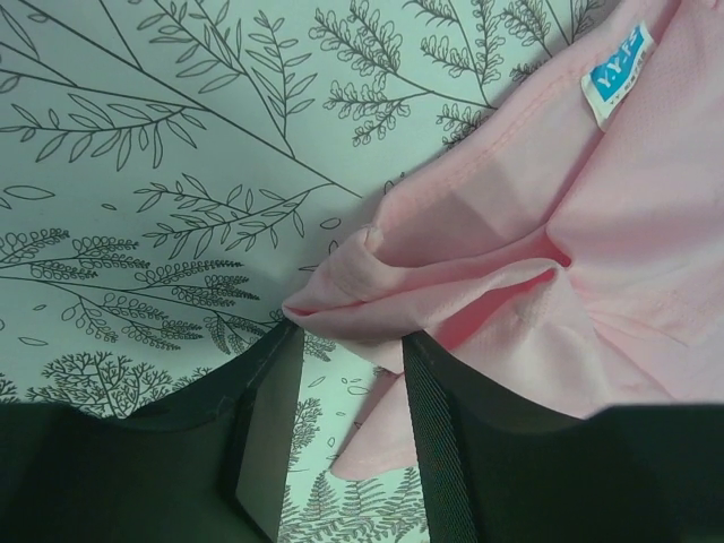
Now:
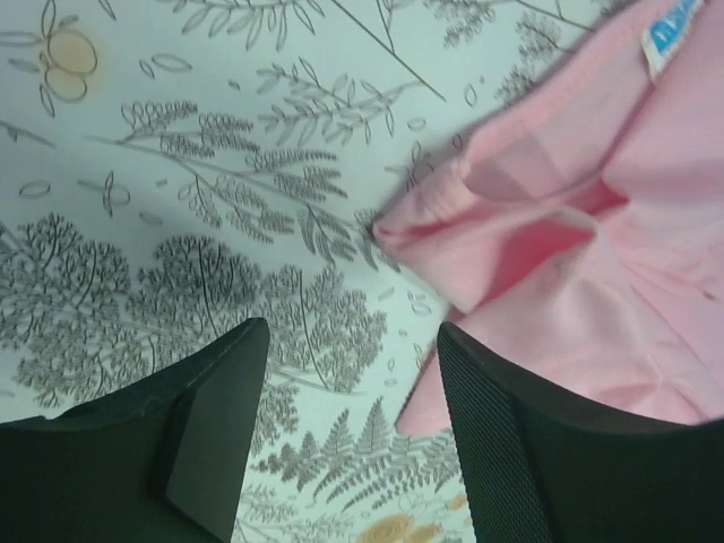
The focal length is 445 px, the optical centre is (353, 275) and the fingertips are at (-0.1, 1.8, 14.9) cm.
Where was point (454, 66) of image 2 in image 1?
[368, 164]
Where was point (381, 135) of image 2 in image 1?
[291, 238]
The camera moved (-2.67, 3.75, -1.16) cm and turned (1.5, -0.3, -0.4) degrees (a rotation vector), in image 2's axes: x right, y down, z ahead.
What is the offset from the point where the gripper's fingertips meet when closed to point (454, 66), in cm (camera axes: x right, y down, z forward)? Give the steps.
Match in image 1: (368, 164)
Lens distortion: small
Corrected for the turn = (368, 164) rotated by (-1.5, 0.3, 0.4) degrees = (371, 176)
Shift in y = 176 - 66 = 110 px
Pixels from centre = 176 - 275 = -99 px
Depth = (focal length * move down - pixels from centre * move ahead) / shift = (445 * 3.75 - (-99) * (-1.16)) / 110 = (1668.75 - 114.84) / 110 = 1553.91 / 110 = 14.1 cm
Right of the camera = (x - centre x) * depth / focal length = (454 - 353) * 14.1 / 445 = 3.2 cm
Down from the camera = (y - centre y) * depth / focal length = (66 - 275) * 14.1 / 445 = -6.6 cm
From the fingertips = (right, down, depth) - fingertips = (3.2, -6.6, 14.1) - (-0.1, 1.8, 14.9) = (3.3, -8.4, -0.8) cm
Would the fingertips close on that exact spot? no
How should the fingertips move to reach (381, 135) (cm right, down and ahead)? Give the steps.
Match in image 1: (291, 238)
Lens distortion: small
Corrected for the turn = (291, 238) rotated by (-1.5, 0.3, 0.4) degrees = (294, 249)
Shift in y = 249 - 135 = 114 px
Pixels from centre = 249 - 275 = -26 px
Depth = (focal length * move down - pixels from centre * move ahead) / shift = (445 * 3.75 - (-26) * (-1.16)) / 114 = (1668.75 - 30.16) / 114 = 1638.59 / 114 = 14.4 cm
Right of the camera = (x - centre x) * depth / focal length = (381 - 353) * 14.4 / 445 = 0.9 cm
Down from the camera = (y - centre y) * depth / focal length = (135 - 275) * 14.4 / 445 = -4.5 cm
From the fingertips = (right, down, depth) - fingertips = (0.9, -4.5, 14.4) - (-0.1, 1.8, 14.9) = (1.0, -6.3, -0.5) cm
Would the fingertips close on that exact spot? no
